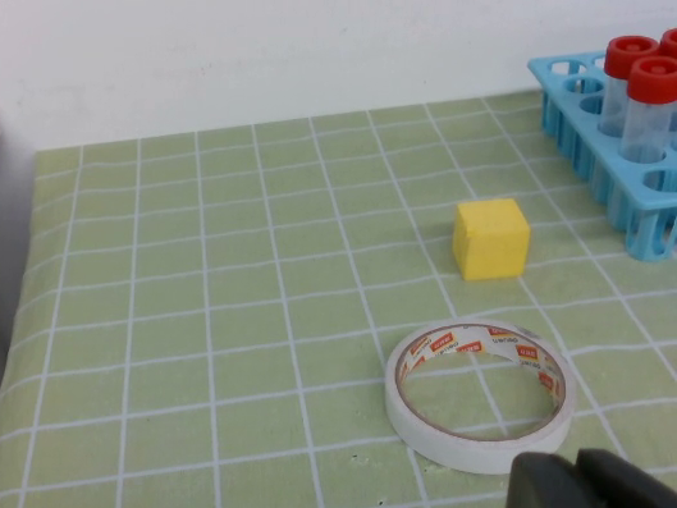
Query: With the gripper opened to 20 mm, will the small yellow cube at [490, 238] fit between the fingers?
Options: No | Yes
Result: No
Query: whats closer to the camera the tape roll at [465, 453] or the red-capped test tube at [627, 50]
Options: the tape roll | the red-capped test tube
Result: the tape roll
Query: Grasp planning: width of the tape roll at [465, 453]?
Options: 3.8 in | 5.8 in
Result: 3.8 in
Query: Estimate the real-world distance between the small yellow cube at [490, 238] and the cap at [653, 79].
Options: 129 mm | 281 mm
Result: 129 mm
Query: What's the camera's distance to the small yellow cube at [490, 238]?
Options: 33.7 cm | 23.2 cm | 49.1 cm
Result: 49.1 cm
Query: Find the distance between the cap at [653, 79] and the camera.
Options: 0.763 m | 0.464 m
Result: 0.464 m
